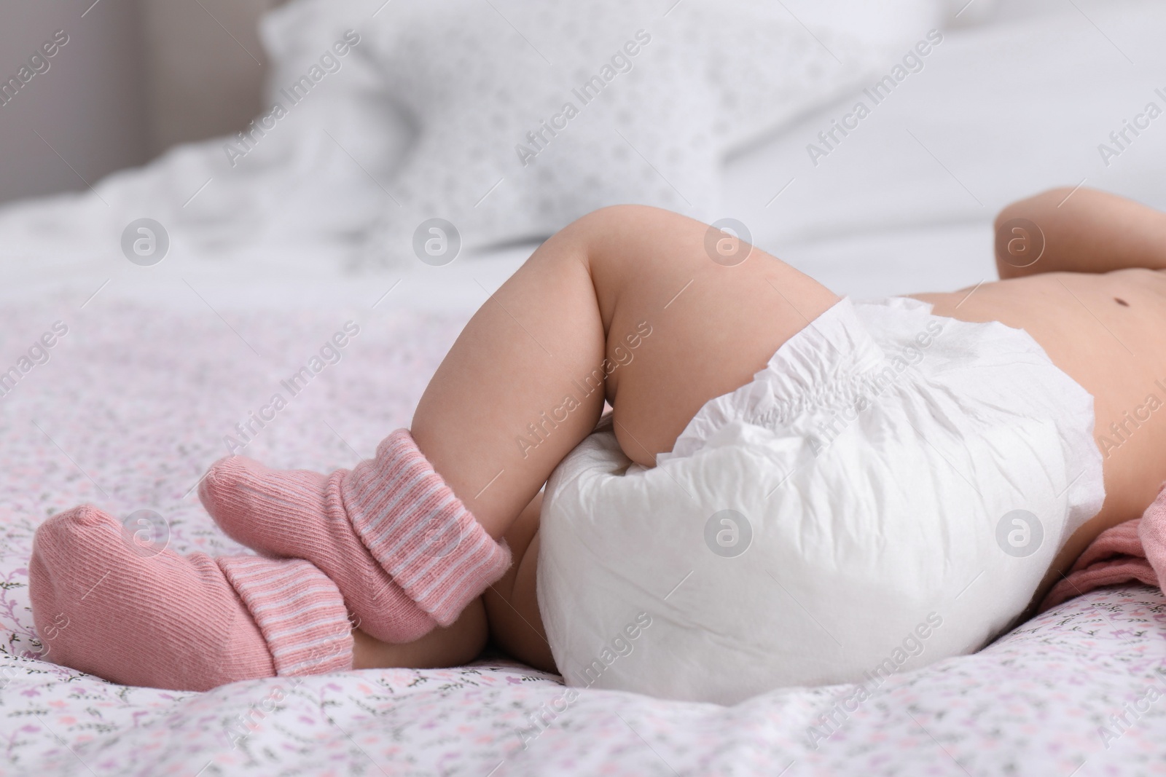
the pink knitted sock @ <178, 609> depth estimate = 46 centimetres
the white diaper @ <822, 513> depth from viewpoint = 45 centimetres
depth of the striped sock cuff @ <423, 529> = 49 centimetres
